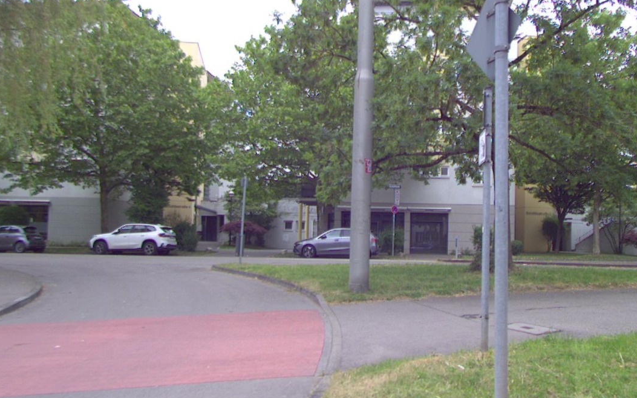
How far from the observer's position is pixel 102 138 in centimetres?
3124

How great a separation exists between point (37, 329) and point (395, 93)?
680 cm

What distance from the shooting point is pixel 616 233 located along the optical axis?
43046 millimetres

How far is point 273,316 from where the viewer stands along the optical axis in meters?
9.73

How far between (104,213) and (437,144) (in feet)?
105

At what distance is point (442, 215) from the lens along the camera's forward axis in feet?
125

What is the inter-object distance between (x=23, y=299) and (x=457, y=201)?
98.5 ft

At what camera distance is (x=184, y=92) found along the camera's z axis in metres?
31.9

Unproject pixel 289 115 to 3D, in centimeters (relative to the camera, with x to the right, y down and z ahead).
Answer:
(-131, -364, 2764)

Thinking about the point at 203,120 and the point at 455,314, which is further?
the point at 203,120

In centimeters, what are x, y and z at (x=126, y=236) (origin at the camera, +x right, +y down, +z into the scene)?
(-984, 188, 3139)

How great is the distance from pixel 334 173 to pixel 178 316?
780 centimetres

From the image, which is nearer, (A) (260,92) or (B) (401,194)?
(A) (260,92)

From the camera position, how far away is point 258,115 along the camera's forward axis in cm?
2933

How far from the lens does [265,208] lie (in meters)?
45.2

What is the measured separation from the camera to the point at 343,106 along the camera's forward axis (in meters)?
16.2

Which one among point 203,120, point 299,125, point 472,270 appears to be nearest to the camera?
point 472,270

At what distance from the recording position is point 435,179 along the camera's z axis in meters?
38.2

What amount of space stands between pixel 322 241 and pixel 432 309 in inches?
792

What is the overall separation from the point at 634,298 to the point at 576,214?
37092mm

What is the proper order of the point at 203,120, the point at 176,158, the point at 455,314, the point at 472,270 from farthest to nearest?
the point at 176,158 → the point at 203,120 → the point at 472,270 → the point at 455,314

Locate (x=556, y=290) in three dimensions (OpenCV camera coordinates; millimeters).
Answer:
(4900, 1800, 12089)

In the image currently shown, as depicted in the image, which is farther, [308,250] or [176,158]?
[176,158]
